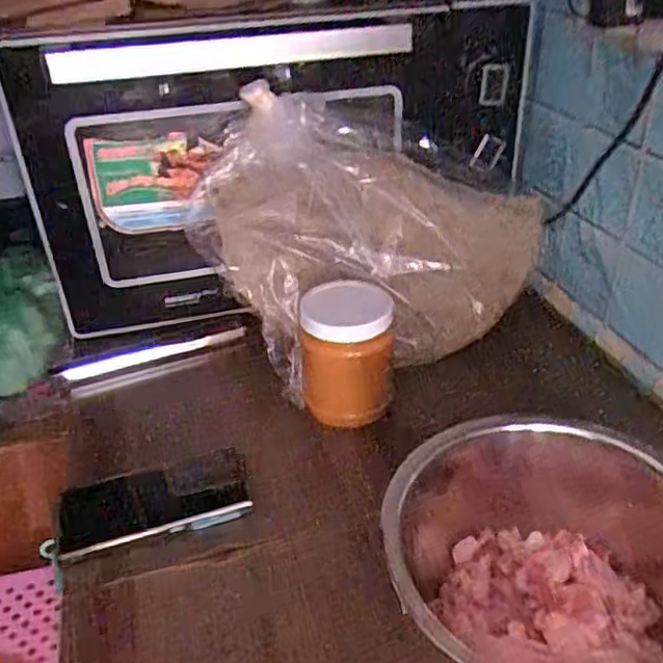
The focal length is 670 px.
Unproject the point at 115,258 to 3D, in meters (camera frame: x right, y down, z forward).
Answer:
(-0.251, -0.085, 0.777)

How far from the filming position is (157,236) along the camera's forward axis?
2.487 ft

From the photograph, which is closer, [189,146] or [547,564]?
[547,564]

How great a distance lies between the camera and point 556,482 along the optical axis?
536 millimetres

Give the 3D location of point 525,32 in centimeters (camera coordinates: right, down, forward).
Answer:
(21.0, -32.4, 72.3)

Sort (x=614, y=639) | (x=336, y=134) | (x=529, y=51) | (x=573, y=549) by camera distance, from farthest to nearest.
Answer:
1. (x=529, y=51)
2. (x=336, y=134)
3. (x=573, y=549)
4. (x=614, y=639)

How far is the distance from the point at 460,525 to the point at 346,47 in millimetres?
473

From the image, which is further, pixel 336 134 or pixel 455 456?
pixel 336 134

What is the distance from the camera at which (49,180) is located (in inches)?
28.15

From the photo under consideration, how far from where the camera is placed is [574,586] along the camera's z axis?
43.3 centimetres

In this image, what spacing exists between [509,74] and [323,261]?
30.1 centimetres

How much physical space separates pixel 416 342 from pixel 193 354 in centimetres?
26.1

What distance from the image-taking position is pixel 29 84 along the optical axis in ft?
2.075

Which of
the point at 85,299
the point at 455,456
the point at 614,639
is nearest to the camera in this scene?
the point at 614,639

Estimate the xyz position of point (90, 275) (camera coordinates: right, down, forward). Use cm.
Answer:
(-28.8, -6.7, 79.9)

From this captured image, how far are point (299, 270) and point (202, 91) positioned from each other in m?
0.207

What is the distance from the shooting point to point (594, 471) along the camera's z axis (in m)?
0.529

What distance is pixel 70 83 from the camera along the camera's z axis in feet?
2.059

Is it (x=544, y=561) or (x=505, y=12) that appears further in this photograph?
(x=505, y=12)

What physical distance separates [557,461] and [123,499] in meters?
0.591

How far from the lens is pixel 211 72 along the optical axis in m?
0.646

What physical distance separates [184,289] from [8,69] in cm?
29.5

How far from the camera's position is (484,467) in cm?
53.8
